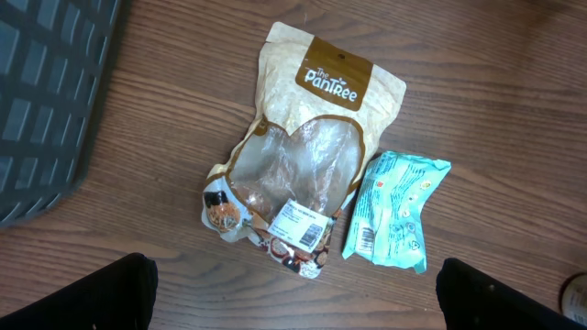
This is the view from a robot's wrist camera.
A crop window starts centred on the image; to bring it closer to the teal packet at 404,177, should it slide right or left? right
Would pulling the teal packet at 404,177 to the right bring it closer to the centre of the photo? no
